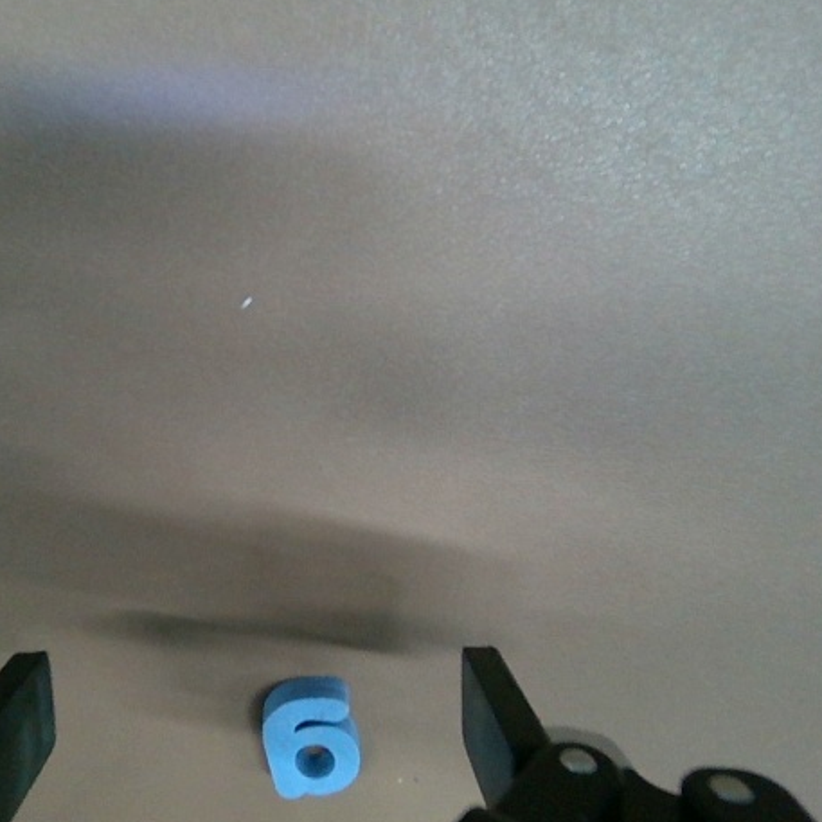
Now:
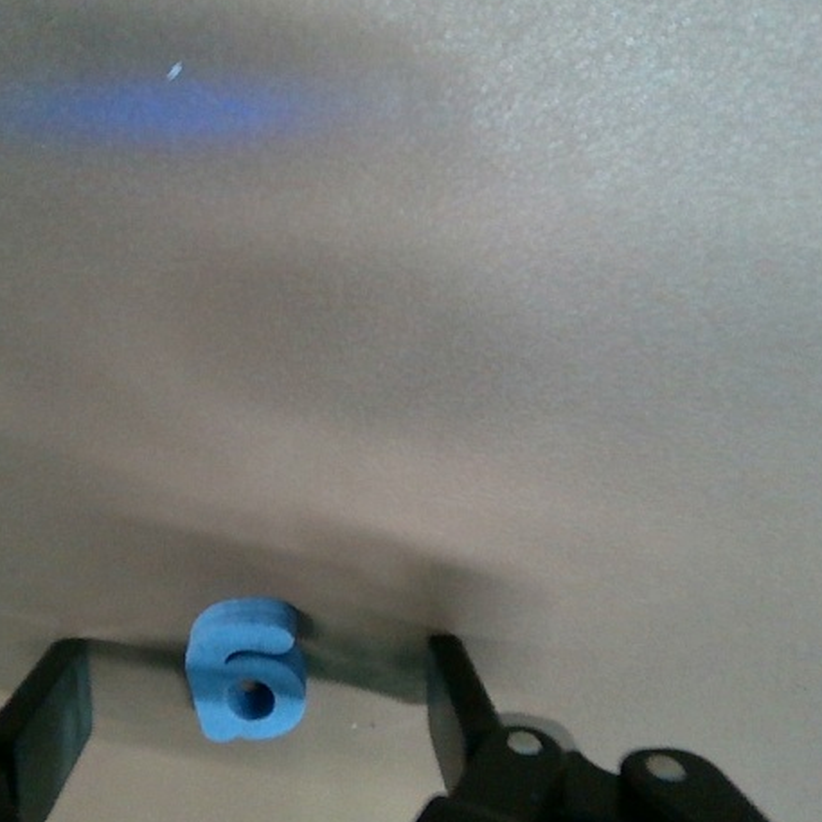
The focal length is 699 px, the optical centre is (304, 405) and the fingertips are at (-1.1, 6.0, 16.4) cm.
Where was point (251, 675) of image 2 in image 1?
[315, 740]
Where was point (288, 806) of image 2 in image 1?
out of view
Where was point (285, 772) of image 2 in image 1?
out of view
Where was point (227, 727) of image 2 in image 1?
[296, 786]
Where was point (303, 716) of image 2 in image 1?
[358, 771]
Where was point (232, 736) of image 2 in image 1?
[300, 794]
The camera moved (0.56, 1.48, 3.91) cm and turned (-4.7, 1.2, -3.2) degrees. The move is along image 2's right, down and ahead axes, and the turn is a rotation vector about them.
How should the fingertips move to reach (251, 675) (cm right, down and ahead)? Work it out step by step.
Same point in image 1: (315, 740)
Lens distortion: small
With the camera's turn undone = (315, 740) rotated by (4.7, -1.2, 3.2) degrees = (284, 672)
Disparity in x = 284 - 251 = 33 px
Pixels from centre = 284 - 304 = -20 px
Depth = (focal length × move right - pixels from centre × move ahead) / disparity = (699 × 0.56 - (-20) × 3.91) / 33 = (391.44 - (-78.2)) / 33 = 469.64 / 33 = 14.2 cm
Right of the camera = (x - centre x) × depth / focal length = (251 - 304) × 14.2 / 699 = -1.1 cm
Down from the camera = (y - centre y) × depth / focal length = (675 - 405) × 14.2 / 699 = 5.5 cm
Offset = (right, down, depth) - fingertips = (-1.1, 5.5, 14.2) - (-1.1, 6.0, 16.4) = (0.0, -0.5, -2.2) cm
Between the fingers? yes
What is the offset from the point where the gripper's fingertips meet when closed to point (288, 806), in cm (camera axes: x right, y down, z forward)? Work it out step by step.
Same point in image 1: out of view, so can't triangulate
Depth ≈ 16.8 cm
Right of the camera ≈ -0.4 cm
Down from the camera ≈ 9.8 cm
Offset = (right, down, depth) - fingertips = (-0.4, 9.8, 16.8) - (-1.1, 6.0, 16.4) = (0.7, 3.8, 0.4) cm
Between the fingers? no
